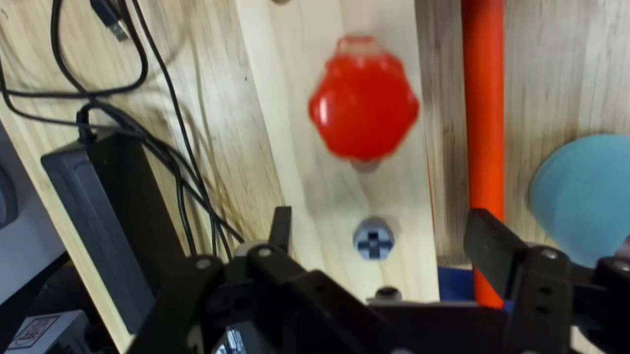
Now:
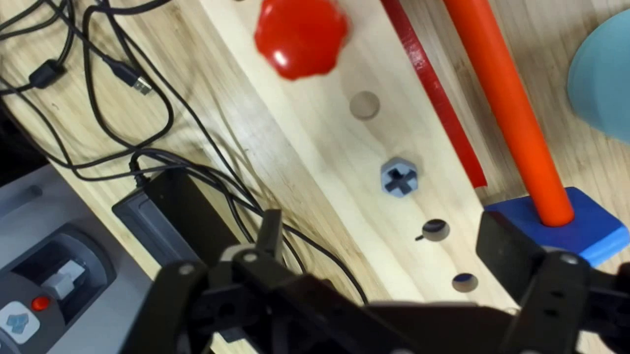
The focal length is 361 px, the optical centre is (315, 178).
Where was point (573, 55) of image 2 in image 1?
[546, 157]
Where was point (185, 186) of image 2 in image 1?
[136, 159]
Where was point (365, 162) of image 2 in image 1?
[345, 212]
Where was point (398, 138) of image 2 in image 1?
[386, 201]
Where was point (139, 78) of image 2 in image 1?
[119, 21]
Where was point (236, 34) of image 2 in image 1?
[260, 41]
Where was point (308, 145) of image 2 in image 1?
[294, 177]
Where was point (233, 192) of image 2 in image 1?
[185, 178]
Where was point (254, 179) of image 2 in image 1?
[211, 170]
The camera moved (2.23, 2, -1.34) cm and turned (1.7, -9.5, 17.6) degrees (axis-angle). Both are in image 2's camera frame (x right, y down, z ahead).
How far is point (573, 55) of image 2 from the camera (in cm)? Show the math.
In image 1: (546, 157)
Lens distortion: small
Without the rotation = (546, 157) rotated by (-1.7, 9.5, -17.6) degrees = (620, 78)
Shift in x = 620 − 573 = 47 px
Pixels from centre = 620 − 315 = 305 px
Depth = (focal length × move right − pixels from centre × move ahead) / shift = (361 × 2.23 − 305 × (-1.34)) / 47 = (805.03 − (-408.7)) / 47 = 1213.73 / 47 = 25.8 cm
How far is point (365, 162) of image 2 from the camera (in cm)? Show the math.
In image 1: (345, 212)
Lens distortion: small
Without the rotation = (345, 212) rotated by (-1.7, 9.5, -17.6) degrees = (417, 204)
Shift in x = 417 − 365 = 52 px
Pixels from centre = 417 − 315 = 102 px
Depth = (focal length × move right − pixels from centre × move ahead) / shift = (361 × 2.23 − 102 × (-1.34)) / 52 = (805.03 − (-136.68)) / 52 = 941.71 / 52 = 18.1 cm
